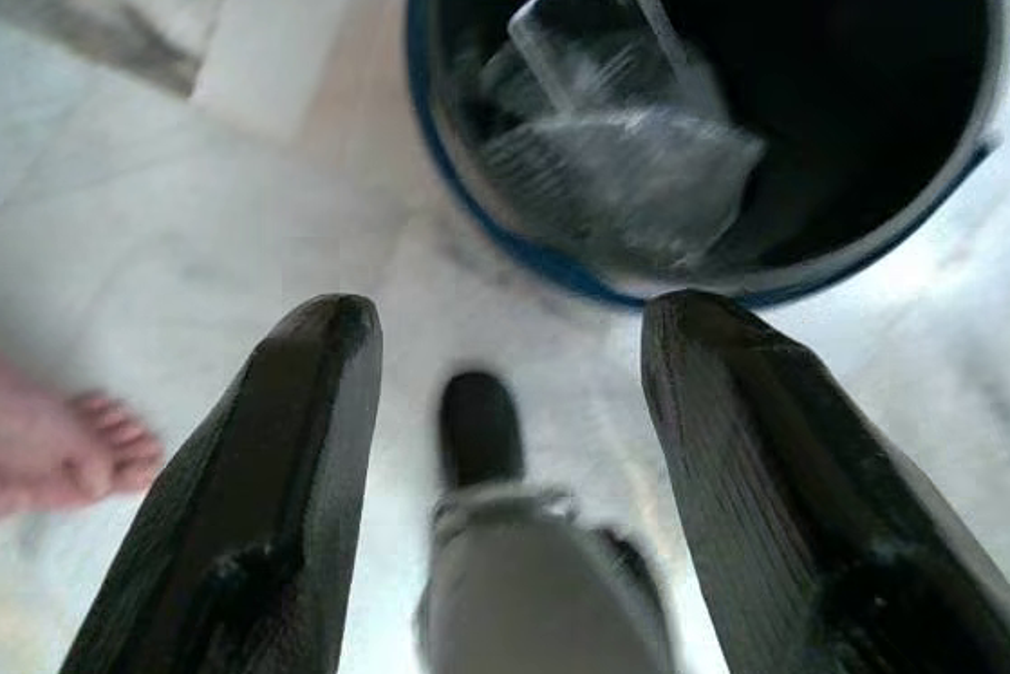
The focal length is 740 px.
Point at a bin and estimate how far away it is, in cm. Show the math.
Position in the image: (429, 69)
Edge pixels: (409, 70), (1000, 70)
Size in pixels = 1000 - 409 = 591 px
Physical size ≈ 29.6 cm
Depth = focal length * physical size / size in pixels = 740 * 29.6 / 591 = 37.1 cm
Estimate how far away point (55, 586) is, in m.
0.61
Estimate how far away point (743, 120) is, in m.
0.55
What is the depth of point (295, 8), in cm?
68.1
